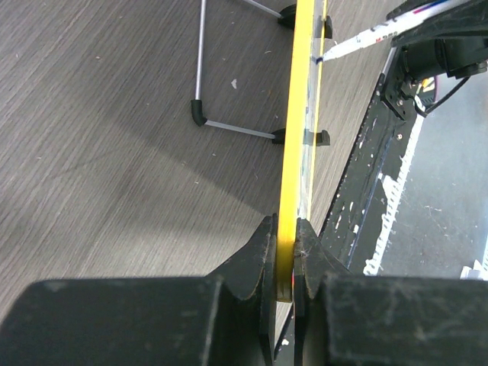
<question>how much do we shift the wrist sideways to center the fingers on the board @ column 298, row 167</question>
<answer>0.6 centimetres right</answer>
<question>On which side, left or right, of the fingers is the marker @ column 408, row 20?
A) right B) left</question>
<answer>A) right</answer>
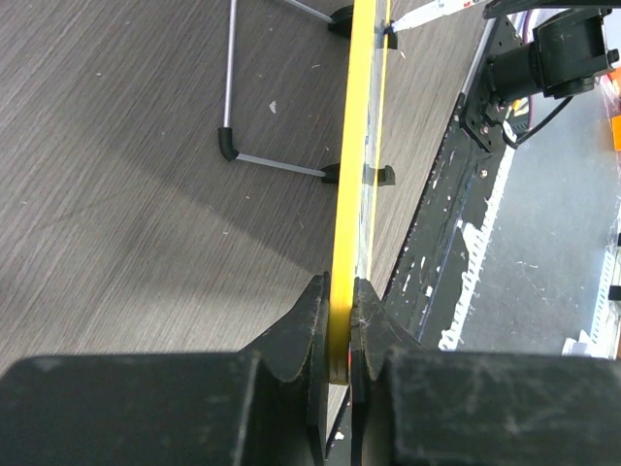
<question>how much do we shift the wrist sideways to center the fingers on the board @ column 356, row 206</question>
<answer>0.6 centimetres right</answer>
